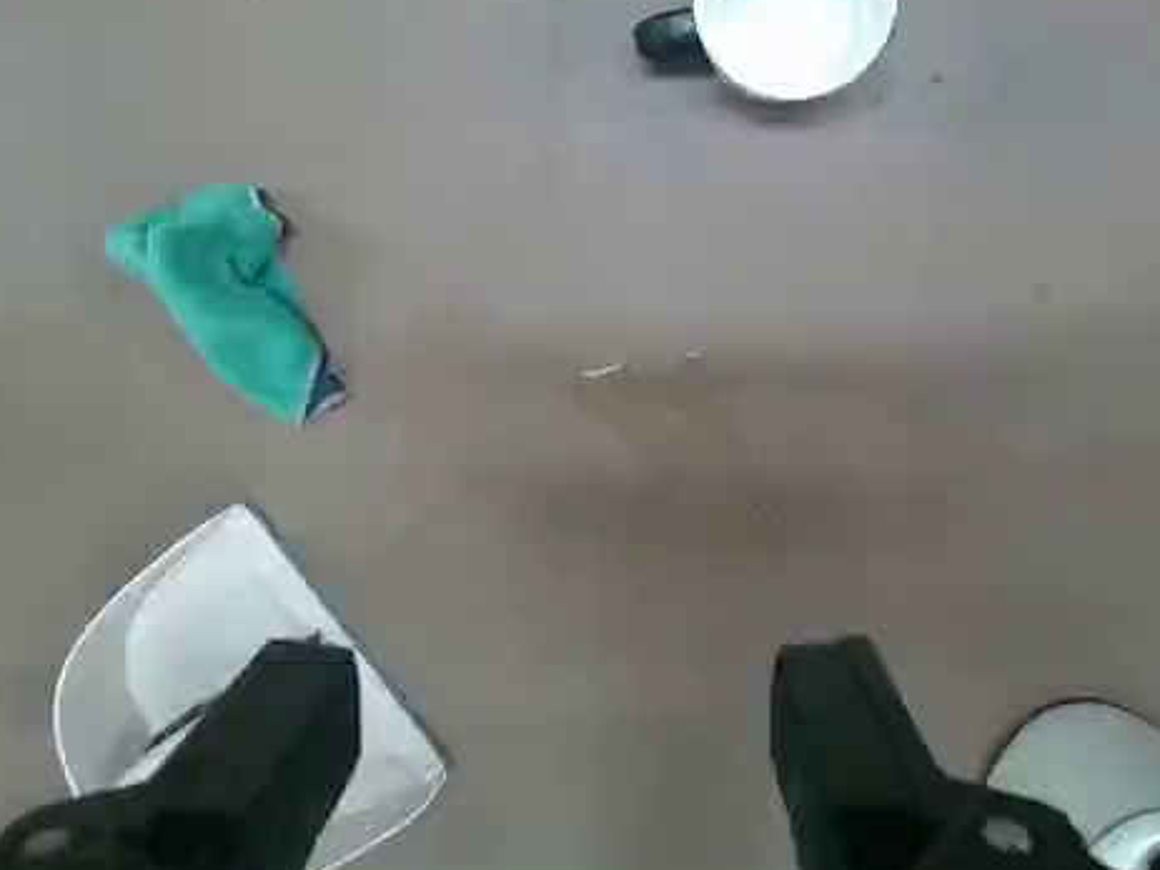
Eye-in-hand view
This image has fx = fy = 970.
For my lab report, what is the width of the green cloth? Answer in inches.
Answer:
Approximately 2.8 in
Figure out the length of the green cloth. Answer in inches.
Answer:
Approximately 5.8 in
